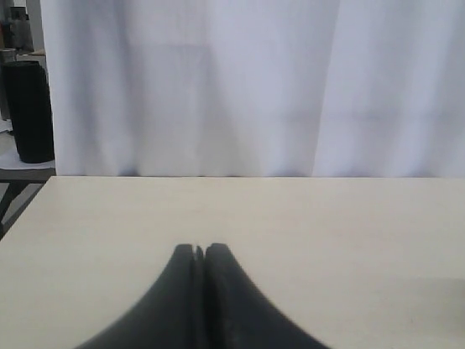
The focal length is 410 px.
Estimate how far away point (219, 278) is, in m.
0.094
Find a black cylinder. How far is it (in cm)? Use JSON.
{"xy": [24, 77], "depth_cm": 72.5}
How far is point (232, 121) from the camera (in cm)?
66.6
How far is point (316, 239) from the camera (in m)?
0.535
